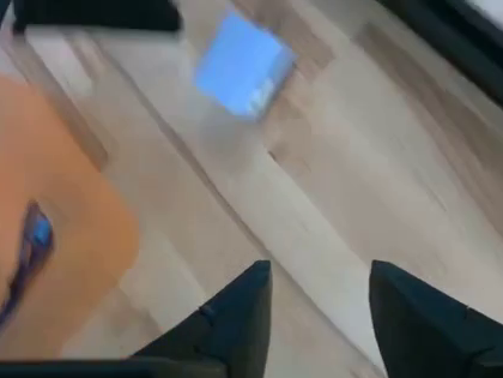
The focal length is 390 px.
Question: From the fingertips, how far forward (along the gripper axis) is the pale blue-white cube-shaped plug adapter? Answer in centimetres.
Answer: 12.5 centimetres

Question: Measure the sideways offset of the pale blue-white cube-shaped plug adapter from the jaws. Answer in centimetres.
Answer: Left by 3.3 centimetres

Question: Vertically, in the gripper's view, how far is the pale blue-white cube-shaped plug adapter from the jaws' center line? Answer in centimetres.
Answer: Up by 6.0 centimetres

